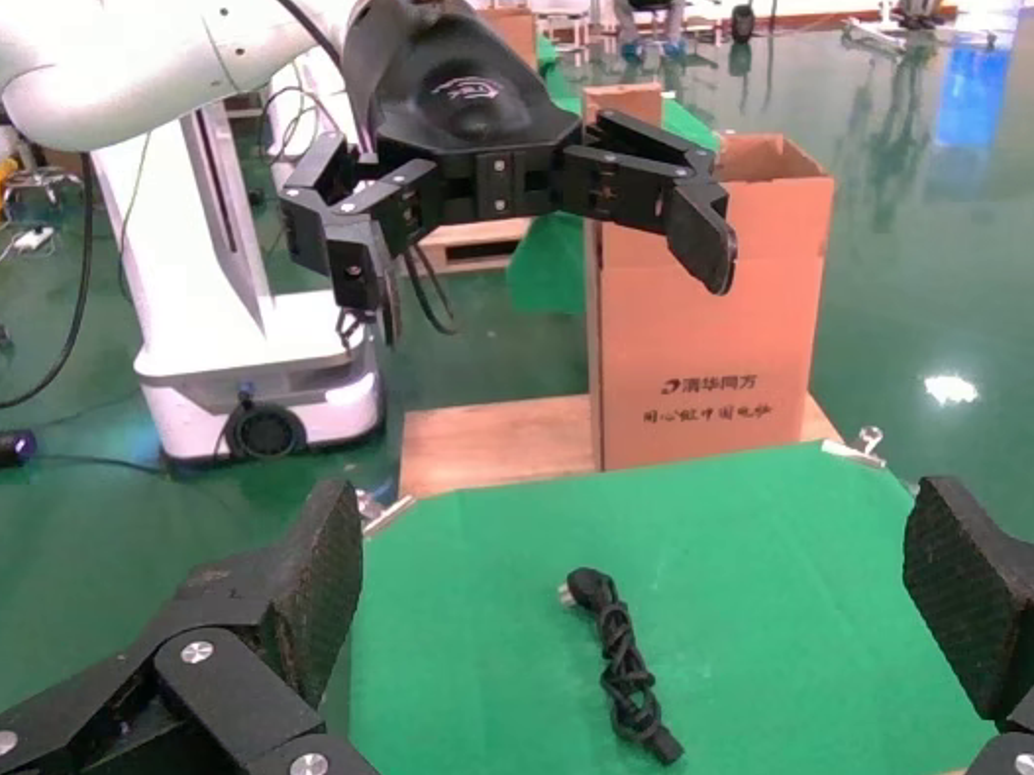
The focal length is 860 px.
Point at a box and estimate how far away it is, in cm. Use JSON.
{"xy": [697, 354], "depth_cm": 154.2}
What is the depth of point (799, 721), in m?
0.682
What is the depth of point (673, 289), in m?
1.458
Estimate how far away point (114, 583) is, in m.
1.891
